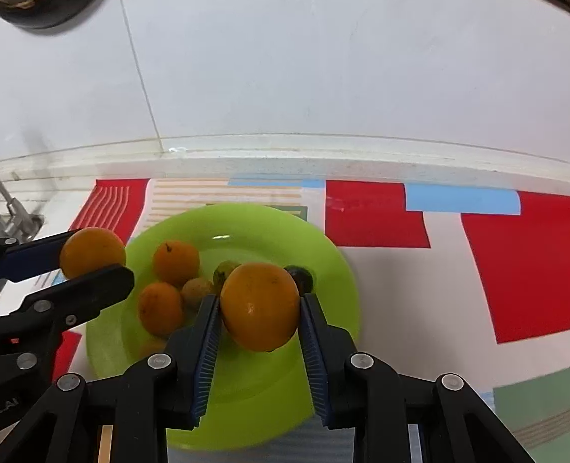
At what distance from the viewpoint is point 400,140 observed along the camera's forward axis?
0.975 feet

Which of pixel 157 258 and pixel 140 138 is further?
pixel 140 138

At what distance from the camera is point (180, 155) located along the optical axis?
32.6 cm

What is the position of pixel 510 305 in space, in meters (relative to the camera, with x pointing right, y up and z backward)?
(0.206, -0.068, -0.221)

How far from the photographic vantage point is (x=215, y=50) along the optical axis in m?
0.24

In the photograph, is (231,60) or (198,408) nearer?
(198,408)

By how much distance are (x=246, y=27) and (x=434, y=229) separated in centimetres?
26.1

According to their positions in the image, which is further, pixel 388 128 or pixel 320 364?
pixel 388 128

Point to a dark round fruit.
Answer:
(301, 279)

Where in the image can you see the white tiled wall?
(305, 75)

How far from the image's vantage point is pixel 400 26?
0.21 metres

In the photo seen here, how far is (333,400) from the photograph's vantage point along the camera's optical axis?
0.227 ft

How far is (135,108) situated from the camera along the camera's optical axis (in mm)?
291

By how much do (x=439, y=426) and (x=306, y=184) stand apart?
0.915 ft

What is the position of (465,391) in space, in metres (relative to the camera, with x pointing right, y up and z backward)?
(0.048, -0.042, -0.063)

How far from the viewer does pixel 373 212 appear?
0.30 m

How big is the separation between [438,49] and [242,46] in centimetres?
18.0

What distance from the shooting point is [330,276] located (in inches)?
9.39

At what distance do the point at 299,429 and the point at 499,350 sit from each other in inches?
6.70
